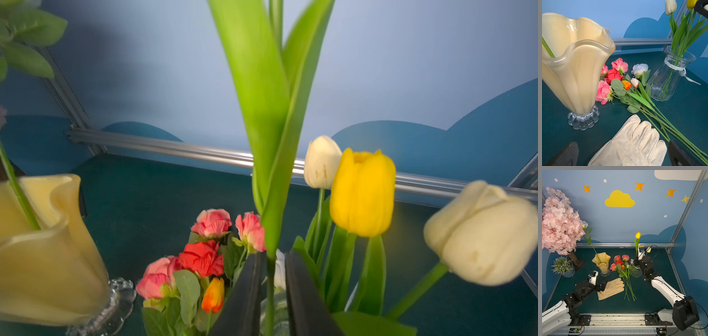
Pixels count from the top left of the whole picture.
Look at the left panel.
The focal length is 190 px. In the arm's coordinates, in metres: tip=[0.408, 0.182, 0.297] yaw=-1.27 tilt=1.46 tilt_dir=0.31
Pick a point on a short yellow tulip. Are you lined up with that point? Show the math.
Short yellow tulip: pixel (362, 192)
Going straight down, the gripper lands at: (270, 266)
Error right in the image ≈ 0.049 m
Error up in the image ≈ 0.022 m
Image right, in the arm's axes = (cos(yaw), sin(yaw)) = (cos(-1.27), sin(-1.27)) = (0.296, -0.955)
Image up, in the arm's axes = (-sin(yaw), cos(yaw)) = (0.955, 0.296)
Move = error right · image right + error up · image up = 0.049 · (0.296, -0.955) + 0.022 · (0.955, 0.296) = (0.036, -0.040) m
Goal = tip + move = (0.408, 0.182) + (0.036, -0.040) = (0.444, 0.142) m
Distance to move = √(0.036² + (-0.040)²) = 0.054 m
Lined up (within 0.02 m)? 0.054 ≥ 0.02, so no
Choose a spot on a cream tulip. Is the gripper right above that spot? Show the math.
Cream tulip: pixel (482, 233)
Going straight down, the gripper lands at: (270, 266)
Error right in the image ≈ 0.100 m
Error up in the image ≈ 0.005 m
Image right, in the arm's axes = (cos(yaw), sin(yaw)) = (cos(-1.27), sin(-1.27)) = (0.296, -0.955)
Image up, in the arm's axes = (-sin(yaw), cos(yaw)) = (0.955, 0.296)
Move = error right · image right + error up · image up = 0.100 · (0.296, -0.955) + 0.005 · (0.955, 0.296) = (0.034, -0.094) m
Goal = tip + move = (0.408, 0.182) + (0.034, -0.094) = (0.442, 0.088) m
Distance to move = √(0.034² + (-0.094)²) = 0.100 m
Lined up (within 0.02 m)? 0.100 ≥ 0.02, so no
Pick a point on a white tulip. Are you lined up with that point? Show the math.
White tulip: pixel (321, 162)
Going straight down, the gripper lands at: (270, 266)
Error right in the image ≈ 0.046 m
Error up in the image ≈ 0.086 m
Image right, in the arm's axes = (cos(yaw), sin(yaw)) = (cos(-1.27), sin(-1.27)) = (0.296, -0.955)
Image up, in the arm's axes = (-sin(yaw), cos(yaw)) = (0.955, 0.296)
Move = error right · image right + error up · image up = 0.046 · (0.296, -0.955) + 0.086 · (0.955, 0.296) = (0.096, -0.018) m
Goal = tip + move = (0.408, 0.182) + (0.096, -0.018) = (0.504, 0.164) m
Distance to move = √(0.096² + (-0.018)²) = 0.098 m
Lined up (within 0.02 m)? 0.098 ≥ 0.02, so no
